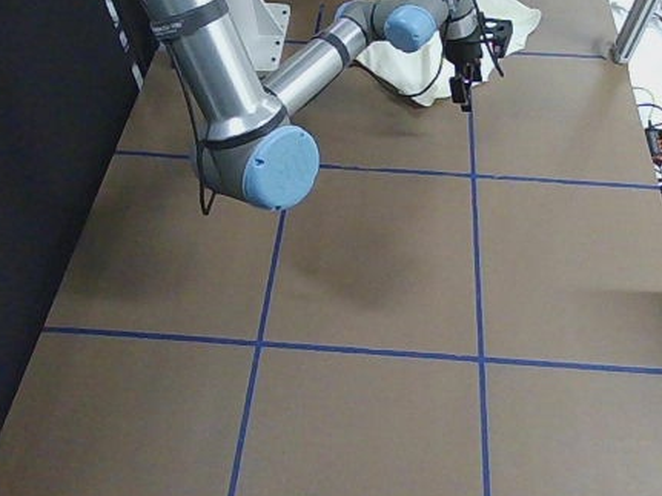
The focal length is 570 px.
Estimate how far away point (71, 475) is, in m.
0.900
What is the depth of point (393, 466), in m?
0.909
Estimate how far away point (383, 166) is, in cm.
125.2
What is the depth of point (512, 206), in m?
1.191
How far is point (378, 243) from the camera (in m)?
1.141
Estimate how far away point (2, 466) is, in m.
0.905
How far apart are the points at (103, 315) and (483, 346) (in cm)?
69.8
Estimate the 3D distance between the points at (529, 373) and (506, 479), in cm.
17.7
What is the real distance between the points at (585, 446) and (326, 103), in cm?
87.8
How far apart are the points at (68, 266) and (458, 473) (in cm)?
82.0
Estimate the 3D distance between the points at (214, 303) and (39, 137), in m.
0.448
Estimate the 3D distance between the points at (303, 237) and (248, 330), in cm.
21.6
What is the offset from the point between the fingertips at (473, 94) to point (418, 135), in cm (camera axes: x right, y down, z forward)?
-10.9, 8.0, 9.5
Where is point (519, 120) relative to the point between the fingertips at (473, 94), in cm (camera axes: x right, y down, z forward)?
13.1, 4.2, 12.1
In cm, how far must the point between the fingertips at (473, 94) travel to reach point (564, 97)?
29.8
